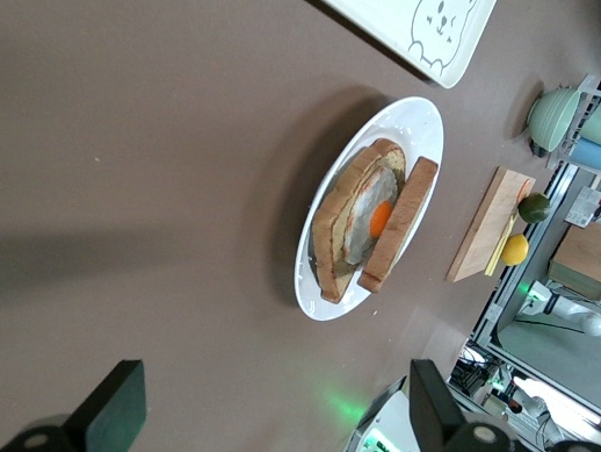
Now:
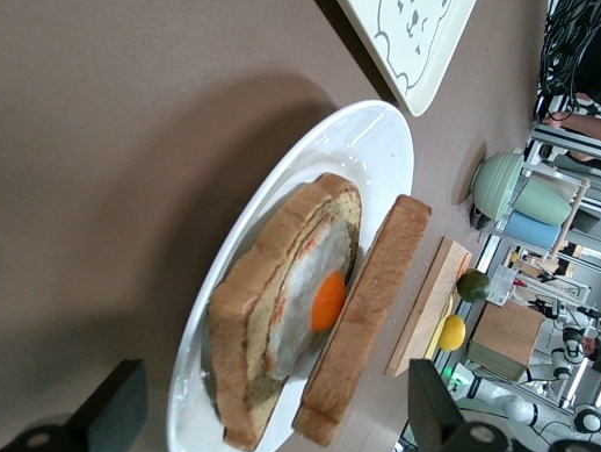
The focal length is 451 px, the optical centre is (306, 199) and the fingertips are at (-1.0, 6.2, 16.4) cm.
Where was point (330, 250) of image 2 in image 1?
[380, 188]
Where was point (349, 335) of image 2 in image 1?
[388, 236]
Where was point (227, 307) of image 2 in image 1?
[321, 221]
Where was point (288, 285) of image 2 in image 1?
[354, 209]
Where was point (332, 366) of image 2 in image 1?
[378, 253]
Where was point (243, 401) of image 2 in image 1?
[331, 272]
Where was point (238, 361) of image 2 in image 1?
[328, 250]
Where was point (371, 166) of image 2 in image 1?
[413, 131]
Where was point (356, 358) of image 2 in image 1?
[391, 249]
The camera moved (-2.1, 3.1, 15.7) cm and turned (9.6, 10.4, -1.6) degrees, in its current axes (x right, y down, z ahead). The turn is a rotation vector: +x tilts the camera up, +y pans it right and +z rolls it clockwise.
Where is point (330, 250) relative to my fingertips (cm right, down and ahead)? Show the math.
Same point in image 1: (380, 188)
Lens distortion: small
Corrected for the turn = (380, 188) rotated by (-9.6, -10.4, 1.6) degrees = (297, 265)
Shift in x = 297 − 330 = -33 px
Pixels from centre = 297 − 306 = -9 px
Depth = (focal length × move right − pixels from centre × move ahead) / shift = (451 × (-2.1) − (-9) × 15.7) / (-33) = (-947.1 − (-141.3)) / (-33) = -805.8 / (-33) = 24.4 cm
Right of the camera = (x − centre x) × depth / focal length = (330 − 306) × 24.4 / 451 = 1.3 cm
Down from the camera = (y − centre y) × depth / focal length = (250 − 199) × 24.4 / 451 = 2.8 cm
Offset = (right, down, depth) − fingertips = (1.3, 2.8, 24.4) − (-1.0, 6.2, 16.4) = (2.3, -3.4, 8.0) cm
Would closing now pinch that exact spot? no
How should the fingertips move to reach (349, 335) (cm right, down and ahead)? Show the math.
Same point in image 1: (388, 236)
Lens distortion: small
Corrected for the turn = (388, 236) rotated by (-9.6, -10.4, 1.6) degrees = (304, 314)
Shift in x = 304 − 349 = -45 px
Pixels from centre = 304 − 306 = -2 px
Depth = (focal length × move right − pixels from centre × move ahead) / shift = (451 × (-2.1) − (-2) × 15.7) / (-45) = (-947.1 − (-31.4)) / (-45) = -915.7 / (-45) = 20.3 cm
Right of the camera = (x − centre x) × depth / focal length = (349 − 306) × 20.3 / 451 = 1.9 cm
Down from the camera = (y − centre y) × depth / focal length = (335 − 199) × 20.3 / 451 = 6.1 cm
Offset = (right, down, depth) − fingertips = (1.9, 6.1, 20.3) − (-1.0, 6.2, 16.4) = (2.9, -0.1, 3.9) cm
Would closing now pinch that exact spot? no
